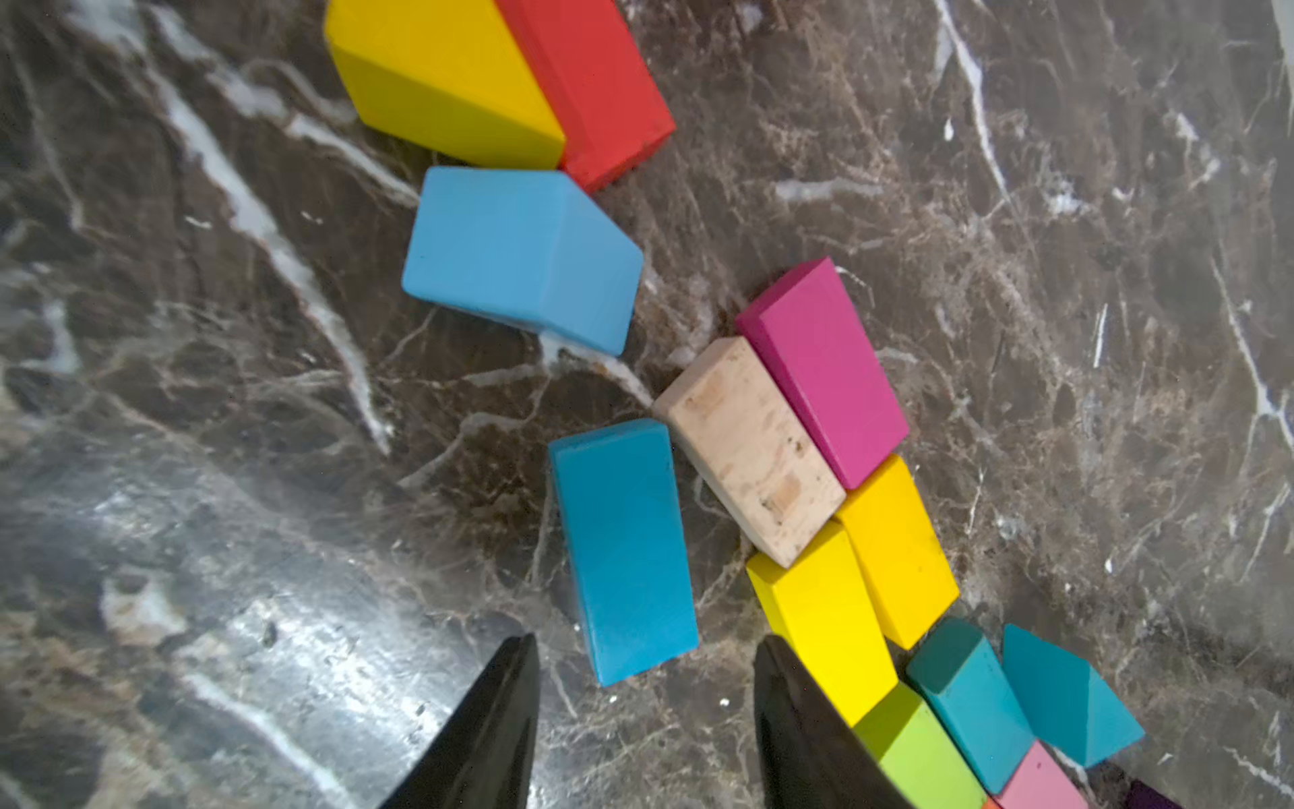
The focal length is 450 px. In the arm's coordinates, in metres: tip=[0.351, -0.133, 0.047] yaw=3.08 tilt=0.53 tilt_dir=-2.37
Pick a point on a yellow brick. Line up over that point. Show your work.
Yellow brick: at (815, 602)
Going straight down, the gripper lands at: (612, 610)
Offset right in the picture: about 0.065 m
Offset up in the picture: about -0.009 m
Picture right, in the arm's axes = (cos(yaw), sin(yaw)) = (cos(3.08), sin(3.08)) = (-0.998, 0.062)
Picture up, in the arm's axes = (-sin(yaw), cos(yaw)) = (-0.062, -0.998)
Move = offset right * picture right + offset up * picture up = 0.065 * (-0.998, 0.062) + (-0.009) * (-0.062, -0.998) = (-0.064, 0.013) m
New position = tip + move = (0.351, -0.133) + (-0.064, 0.013) = (0.287, -0.120) m
Distance to move = sqrt((-0.064)^2 + 0.013^2) = 0.065 m
Lined up already (within 0.02 m)? 0.065 >= 0.02, so no
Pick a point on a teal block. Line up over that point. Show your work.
Teal block: at (954, 669)
Going straight down, the gripper lands at: (612, 610)
Offset right in the picture: about 0.130 m
Offset up in the picture: about -0.046 m
Picture right, in the arm's axes = (cos(yaw), sin(yaw)) = (cos(3.08), sin(3.08)) = (-0.998, 0.062)
Picture up, in the arm's axes = (-sin(yaw), cos(yaw)) = (-0.062, -0.998)
Move = offset right * picture right + offset up * picture up = 0.130 * (-0.998, 0.062) + (-0.046) * (-0.062, -0.998) = (-0.127, 0.054) m
New position = tip + move = (0.351, -0.133) + (-0.127, 0.054) = (0.224, -0.079) m
Distance to move = sqrt((-0.127)^2 + 0.054^2) = 0.138 m
Lined up already (within 0.02 m)? 0.138 >= 0.02, so no
